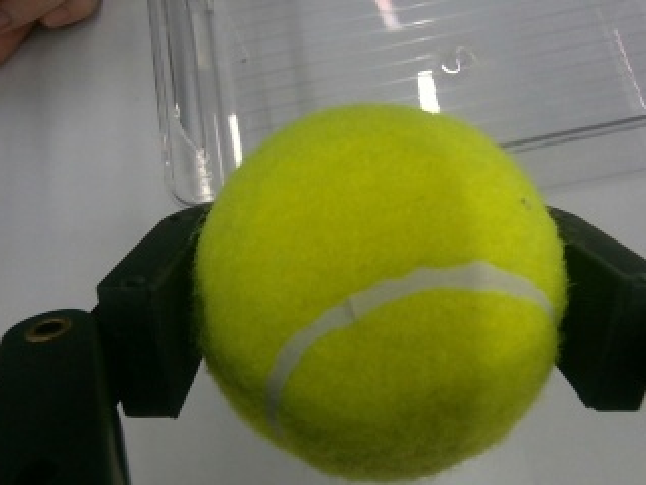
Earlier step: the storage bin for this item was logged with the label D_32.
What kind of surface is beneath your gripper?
It is a plain, pale grey or white surface, like a tabletop.
How much more remote from the camera is the point at 108,93 than the point at 354,251?
About 18.3 centimeters
Less than 8 centimeters between the lens and the yellow tennis ball at 382,294?
Yes
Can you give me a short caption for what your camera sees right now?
A bright yellow tennis ball held between the dark jaws of a gripper.
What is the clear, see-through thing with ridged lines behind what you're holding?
It looks like a clear plastic tray or lid with a rounded corner.
How far into the scene is the point at 37,100, counting from the camera?
About 25.1 centimeters
I need to know if the point at 356,368 is closer than 4 centimeters to the camera.
No
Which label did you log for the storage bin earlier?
D_32
